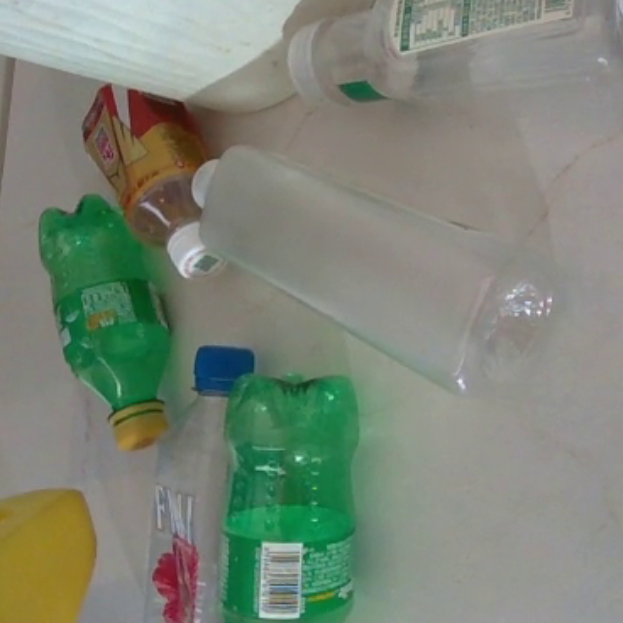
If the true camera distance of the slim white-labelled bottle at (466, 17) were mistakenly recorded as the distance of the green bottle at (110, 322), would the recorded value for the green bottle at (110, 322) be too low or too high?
too low

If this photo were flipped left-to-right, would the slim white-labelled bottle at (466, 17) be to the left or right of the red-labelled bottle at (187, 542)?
left

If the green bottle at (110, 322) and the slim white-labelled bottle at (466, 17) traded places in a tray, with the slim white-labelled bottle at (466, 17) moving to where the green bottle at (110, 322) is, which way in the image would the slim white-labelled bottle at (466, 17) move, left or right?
left

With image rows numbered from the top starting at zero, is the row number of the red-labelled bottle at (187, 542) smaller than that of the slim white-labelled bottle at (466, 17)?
no

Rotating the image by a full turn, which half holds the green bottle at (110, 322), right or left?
left

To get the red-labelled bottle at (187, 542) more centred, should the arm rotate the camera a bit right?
no

